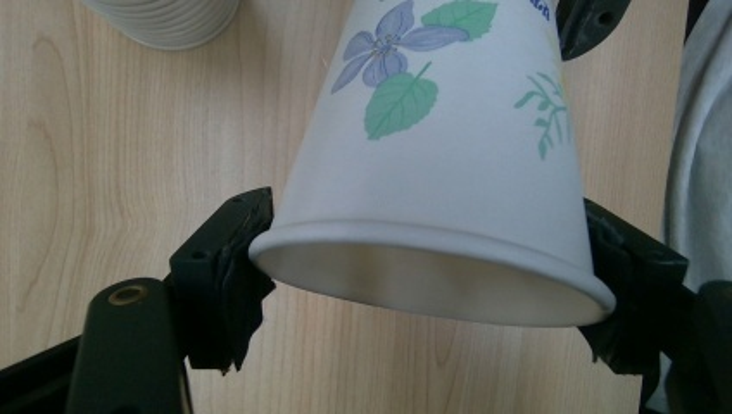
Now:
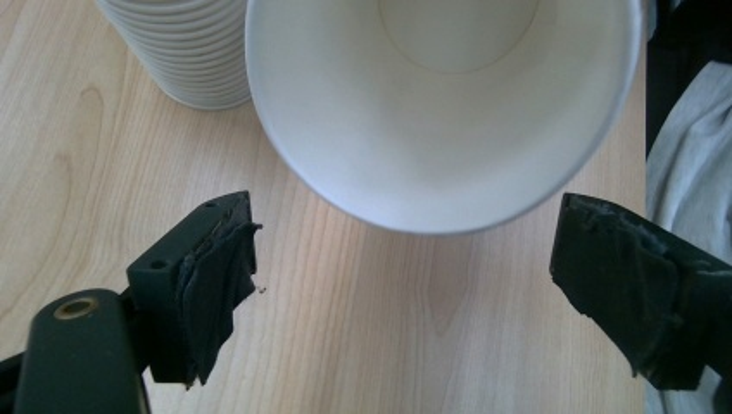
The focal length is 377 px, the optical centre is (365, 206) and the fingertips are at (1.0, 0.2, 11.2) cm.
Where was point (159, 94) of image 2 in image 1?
[120, 37]
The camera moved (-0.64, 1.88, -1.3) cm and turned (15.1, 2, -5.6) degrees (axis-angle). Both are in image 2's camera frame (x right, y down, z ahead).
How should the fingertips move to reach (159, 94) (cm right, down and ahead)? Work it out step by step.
Match in image 1: (120, 37)
Lens distortion: small
With the camera's turn undone = (120, 37) rotated by (-15.1, -2, 5.6) degrees = (135, 122)
Shift in y = 122 - 94 = 28 px
Pixels from centre = 122 - 206 = -84 px
Depth = (focal length * move down - pixels from centre * move ahead) / shift = (377 * 1.88 - (-84) * (-1.3)) / 28 = (708.76 - 109.2) / 28 = 599.56 / 28 = 21.4 cm
Right of the camera: about -11.8 cm
Down from the camera: about -6.5 cm
From the fingertips = (right, down, depth) - fingertips = (-11.8, -6.5, 21.4) - (1.0, 0.2, 11.2) = (-12.8, -6.7, 10.2) cm
Would the fingertips close on that exact spot? no
